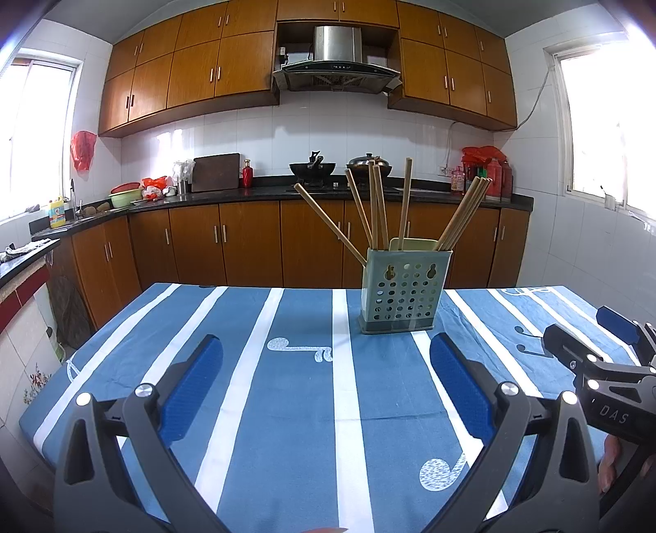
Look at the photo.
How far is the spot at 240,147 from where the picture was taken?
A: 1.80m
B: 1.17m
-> A
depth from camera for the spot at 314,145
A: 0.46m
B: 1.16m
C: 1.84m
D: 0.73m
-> C
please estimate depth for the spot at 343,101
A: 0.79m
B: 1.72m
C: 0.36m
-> B
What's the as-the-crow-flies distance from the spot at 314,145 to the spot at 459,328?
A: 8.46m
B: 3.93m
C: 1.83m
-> C
